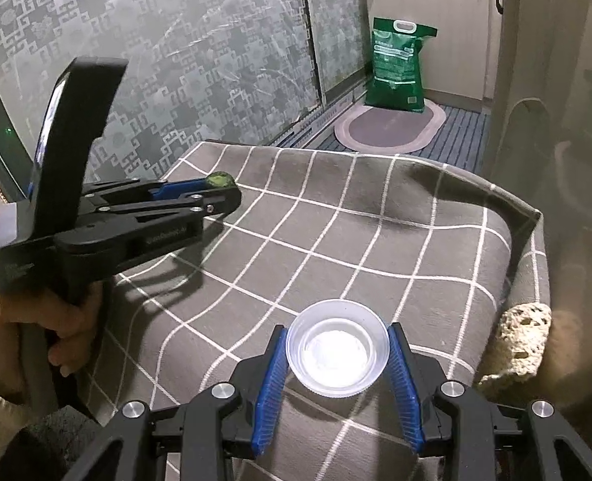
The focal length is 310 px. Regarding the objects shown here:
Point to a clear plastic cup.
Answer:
(337, 357)

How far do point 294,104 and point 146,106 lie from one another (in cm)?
53.3

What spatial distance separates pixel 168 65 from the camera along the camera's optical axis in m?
0.543

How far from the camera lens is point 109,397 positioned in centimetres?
15.7

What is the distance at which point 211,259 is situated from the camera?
0.201 metres

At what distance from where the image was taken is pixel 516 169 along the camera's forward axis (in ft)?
1.331

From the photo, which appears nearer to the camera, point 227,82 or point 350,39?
point 227,82

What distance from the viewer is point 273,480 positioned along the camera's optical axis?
0.102m

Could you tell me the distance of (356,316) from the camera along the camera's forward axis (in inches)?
4.89

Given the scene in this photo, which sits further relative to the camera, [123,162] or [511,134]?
[123,162]

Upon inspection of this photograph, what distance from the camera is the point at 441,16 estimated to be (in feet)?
2.958

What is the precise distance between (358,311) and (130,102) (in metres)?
0.609

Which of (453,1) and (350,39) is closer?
(453,1)

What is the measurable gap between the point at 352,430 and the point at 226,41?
80.1 centimetres

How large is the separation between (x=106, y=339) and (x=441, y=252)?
21.5 centimetres

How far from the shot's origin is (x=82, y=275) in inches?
4.49

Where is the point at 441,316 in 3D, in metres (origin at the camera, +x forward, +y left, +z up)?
(0.126, -0.065, -0.035)

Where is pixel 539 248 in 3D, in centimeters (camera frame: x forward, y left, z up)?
(13.2, -13.3, -0.3)
